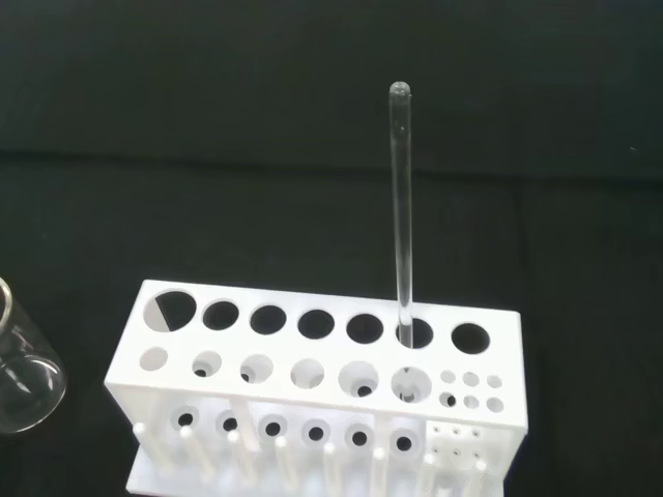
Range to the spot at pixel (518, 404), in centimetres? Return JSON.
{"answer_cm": 33.1}
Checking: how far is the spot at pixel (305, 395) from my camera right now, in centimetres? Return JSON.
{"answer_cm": 33.8}
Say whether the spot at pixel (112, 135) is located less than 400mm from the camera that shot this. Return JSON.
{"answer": false}
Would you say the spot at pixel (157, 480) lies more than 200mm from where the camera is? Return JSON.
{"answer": true}
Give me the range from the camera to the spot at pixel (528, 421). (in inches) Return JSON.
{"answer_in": 16.4}
